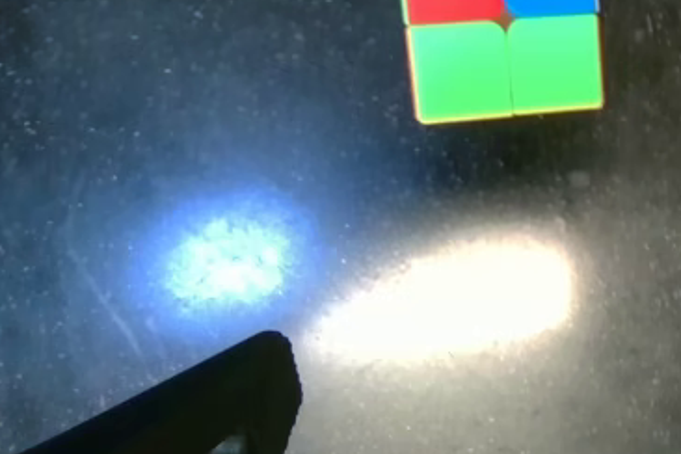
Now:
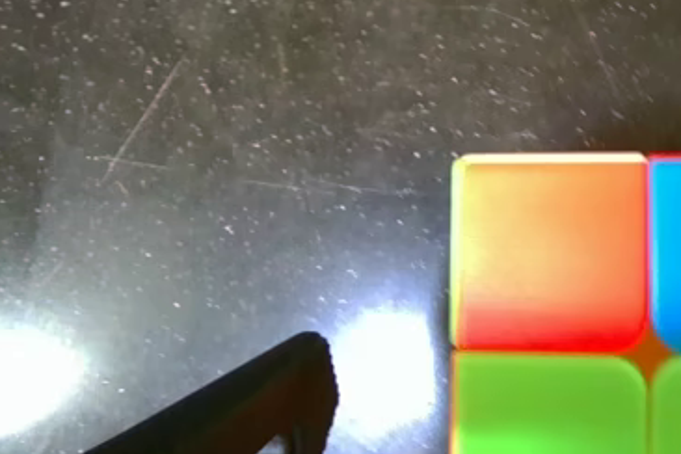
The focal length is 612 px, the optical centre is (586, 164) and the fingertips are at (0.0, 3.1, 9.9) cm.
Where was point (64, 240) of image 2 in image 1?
[56, 32]
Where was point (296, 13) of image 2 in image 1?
out of view
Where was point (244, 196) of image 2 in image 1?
out of view
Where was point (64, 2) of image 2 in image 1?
out of view
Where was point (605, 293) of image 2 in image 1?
out of view
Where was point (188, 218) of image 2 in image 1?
[162, 9]
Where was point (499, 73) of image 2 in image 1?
out of view
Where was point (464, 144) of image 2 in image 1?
out of view
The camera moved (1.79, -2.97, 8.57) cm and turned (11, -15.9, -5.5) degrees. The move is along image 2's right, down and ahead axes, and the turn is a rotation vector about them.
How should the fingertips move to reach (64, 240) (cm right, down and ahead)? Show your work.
Same point in image 1: (56, 32)
Lens distortion: small
Without the rotation = (56, 32) rotated by (-11, 15.9, 5.5) degrees = (316, 130)
Parallax in x = 316 - 64 = 252 px
Pixels from centre = 316 - 586 = -270 px
Depth = (focal length × move right - pixels from centre × move ahead) / parallax = (612 × 1.79 - (-270) × 8.57) / 252 = (1095.48 - (-2313.9)) / 252 = 3409.38 / 252 = 13.5 cm
Right of the camera ≈ -11.7 cm
Down from the camera ≈ 1.7 cm
Offset = (right, down, depth) - fingertips = (-11.7, 1.7, 13.5) - (0.0, 3.1, 9.9) = (-11.7, -1.4, 3.6) cm
Is that point where the fingertips would close? no
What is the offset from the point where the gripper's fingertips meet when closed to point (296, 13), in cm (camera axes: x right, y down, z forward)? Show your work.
Same point in image 1: out of view, so can't triangulate
Depth ≈ 13.6 cm
Right of the camera = (x - centre x) × depth / focal length = (296 - 586) × 13.6 / 612 = -6.4 cm
Down from the camera = (y - centre y) × depth / focal length = (13 - 164) × 13.6 / 612 = -3.4 cm
Offset = (right, down, depth) - fingertips = (-6.4, -3.4, 13.6) - (0.0, 3.1, 9.9) = (-6.4, -6.5, 3.7) cm
Is that point where the fingertips would close? no
